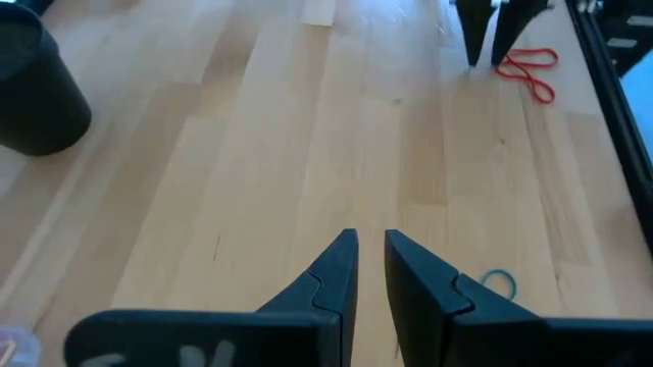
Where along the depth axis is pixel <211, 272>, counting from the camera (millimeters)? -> 285
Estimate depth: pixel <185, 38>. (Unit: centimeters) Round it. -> 42
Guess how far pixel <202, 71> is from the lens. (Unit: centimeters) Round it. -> 39
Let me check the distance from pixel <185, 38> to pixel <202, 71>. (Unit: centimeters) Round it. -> 7
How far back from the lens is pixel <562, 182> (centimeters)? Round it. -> 33
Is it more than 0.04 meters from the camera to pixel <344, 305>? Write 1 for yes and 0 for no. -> 1
